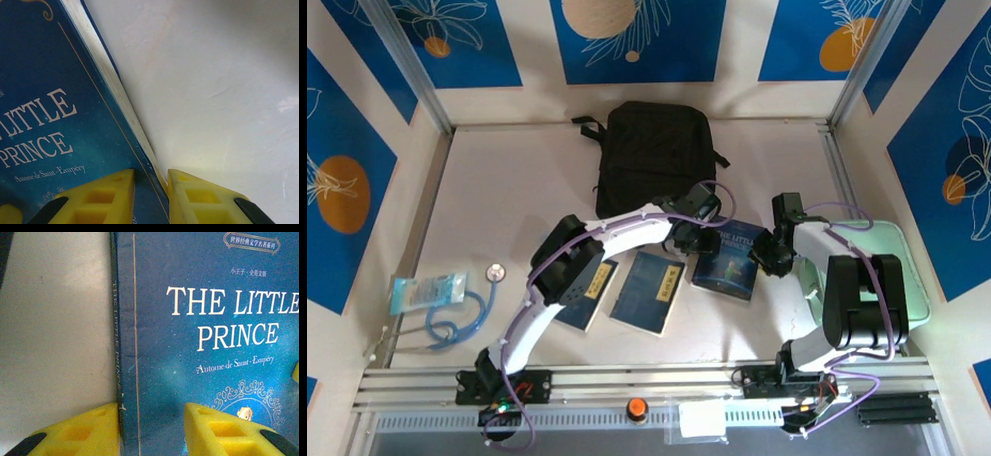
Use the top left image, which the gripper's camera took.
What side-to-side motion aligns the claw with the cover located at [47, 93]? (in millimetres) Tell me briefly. 48 mm to the left or so.
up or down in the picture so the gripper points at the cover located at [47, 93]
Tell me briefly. Should be up.
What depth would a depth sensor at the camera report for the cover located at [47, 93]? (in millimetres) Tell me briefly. The depth is 84 mm.
